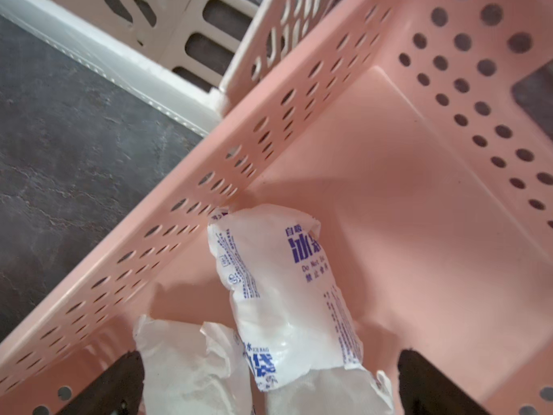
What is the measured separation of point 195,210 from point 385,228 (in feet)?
0.388

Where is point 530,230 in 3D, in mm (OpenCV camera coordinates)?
(153, 13, 170)

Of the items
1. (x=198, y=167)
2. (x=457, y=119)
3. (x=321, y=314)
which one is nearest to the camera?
(x=198, y=167)

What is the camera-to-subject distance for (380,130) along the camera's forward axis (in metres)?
0.176

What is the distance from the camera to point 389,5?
119 mm

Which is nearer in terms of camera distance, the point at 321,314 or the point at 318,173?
the point at 321,314

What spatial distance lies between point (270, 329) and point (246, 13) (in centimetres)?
17.7

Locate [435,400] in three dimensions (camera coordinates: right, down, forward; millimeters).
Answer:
(41, 46, 71)

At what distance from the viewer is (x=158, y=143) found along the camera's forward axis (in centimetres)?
18.1

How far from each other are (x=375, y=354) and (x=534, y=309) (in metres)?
0.100

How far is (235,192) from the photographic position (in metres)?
0.162

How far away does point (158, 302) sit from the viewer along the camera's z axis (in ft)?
0.576

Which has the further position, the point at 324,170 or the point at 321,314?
the point at 324,170

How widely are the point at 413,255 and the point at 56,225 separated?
23.9 cm

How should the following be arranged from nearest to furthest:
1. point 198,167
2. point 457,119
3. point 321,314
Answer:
point 198,167 < point 321,314 < point 457,119

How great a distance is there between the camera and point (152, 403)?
14.1 cm

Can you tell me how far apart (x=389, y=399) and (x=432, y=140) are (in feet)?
0.467

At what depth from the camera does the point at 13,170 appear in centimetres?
18.2

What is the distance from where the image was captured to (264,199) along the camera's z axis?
0.578 ft

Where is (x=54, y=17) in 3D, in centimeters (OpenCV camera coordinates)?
(-7.8, -6.2, 9.3)

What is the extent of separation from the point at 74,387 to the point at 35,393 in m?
0.024

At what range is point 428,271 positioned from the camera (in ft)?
0.574

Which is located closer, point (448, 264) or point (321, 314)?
point (321, 314)
